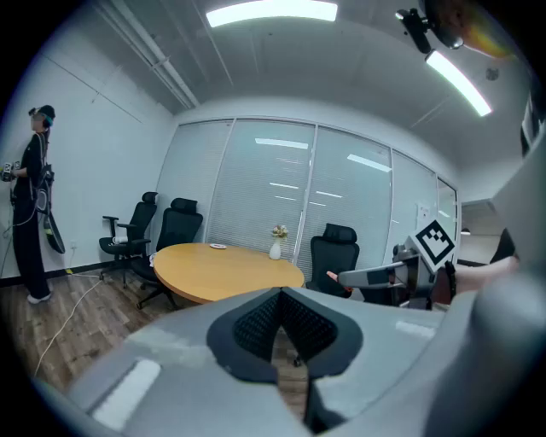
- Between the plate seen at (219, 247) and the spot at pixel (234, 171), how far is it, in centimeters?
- 88.6 centimeters
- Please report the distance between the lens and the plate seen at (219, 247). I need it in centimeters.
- 109.3 centimeters
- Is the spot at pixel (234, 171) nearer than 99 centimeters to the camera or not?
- no
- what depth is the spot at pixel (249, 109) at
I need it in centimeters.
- 143.4 centimeters
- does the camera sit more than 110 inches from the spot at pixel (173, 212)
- no
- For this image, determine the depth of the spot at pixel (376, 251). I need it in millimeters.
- 1249 millimeters
